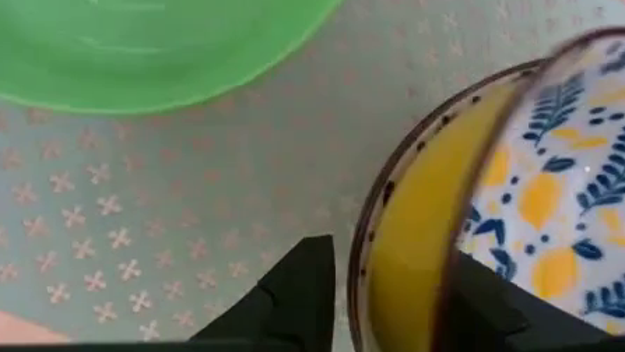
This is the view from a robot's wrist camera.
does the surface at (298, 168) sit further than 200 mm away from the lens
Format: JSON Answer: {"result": false}
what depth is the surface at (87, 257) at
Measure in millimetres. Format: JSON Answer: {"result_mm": 142}
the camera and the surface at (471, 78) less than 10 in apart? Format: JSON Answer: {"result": true}
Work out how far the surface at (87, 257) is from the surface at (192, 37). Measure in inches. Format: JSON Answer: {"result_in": 3.0}
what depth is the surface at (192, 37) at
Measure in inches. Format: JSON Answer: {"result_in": 5.3}
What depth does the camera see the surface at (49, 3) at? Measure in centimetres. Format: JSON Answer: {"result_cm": 12.4}
